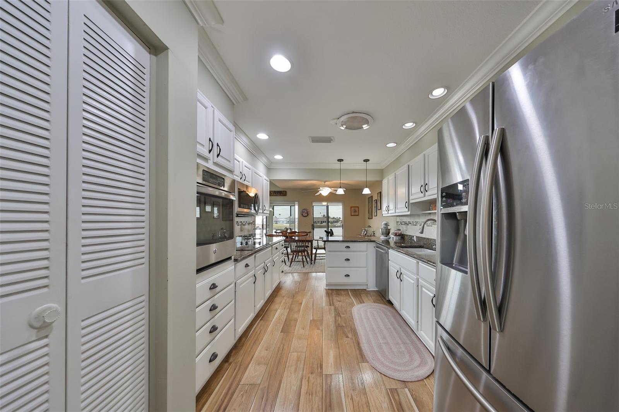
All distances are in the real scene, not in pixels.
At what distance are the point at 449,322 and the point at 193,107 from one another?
69.8 inches

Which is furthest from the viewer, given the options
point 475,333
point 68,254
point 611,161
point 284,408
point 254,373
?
point 254,373

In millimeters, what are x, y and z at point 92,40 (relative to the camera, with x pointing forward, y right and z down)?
(732, -730, -557)

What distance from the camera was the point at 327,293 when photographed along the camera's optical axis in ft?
12.1

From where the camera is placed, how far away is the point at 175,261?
3.44ft

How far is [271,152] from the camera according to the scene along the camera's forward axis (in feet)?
14.1

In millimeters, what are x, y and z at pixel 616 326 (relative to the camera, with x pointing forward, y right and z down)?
(484, 684, 267)

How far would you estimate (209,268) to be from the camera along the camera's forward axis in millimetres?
1607

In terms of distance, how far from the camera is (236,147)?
3.19m

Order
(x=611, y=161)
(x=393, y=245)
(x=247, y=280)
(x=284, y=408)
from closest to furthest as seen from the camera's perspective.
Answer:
(x=611, y=161), (x=284, y=408), (x=247, y=280), (x=393, y=245)

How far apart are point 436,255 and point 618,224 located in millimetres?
818

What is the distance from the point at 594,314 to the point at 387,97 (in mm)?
2277

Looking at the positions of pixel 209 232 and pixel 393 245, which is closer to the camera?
pixel 209 232

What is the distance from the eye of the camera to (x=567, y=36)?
59 centimetres

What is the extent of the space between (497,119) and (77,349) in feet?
5.36

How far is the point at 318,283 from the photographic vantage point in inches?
169

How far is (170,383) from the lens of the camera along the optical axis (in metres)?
1.02

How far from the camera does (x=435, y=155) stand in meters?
2.58

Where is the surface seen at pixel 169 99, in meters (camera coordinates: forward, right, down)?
(1.02, -0.66, -0.50)

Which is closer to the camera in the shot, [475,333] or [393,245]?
[475,333]

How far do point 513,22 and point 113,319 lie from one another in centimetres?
266

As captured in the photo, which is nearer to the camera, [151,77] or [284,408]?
[151,77]

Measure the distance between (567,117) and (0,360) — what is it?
5.06 ft
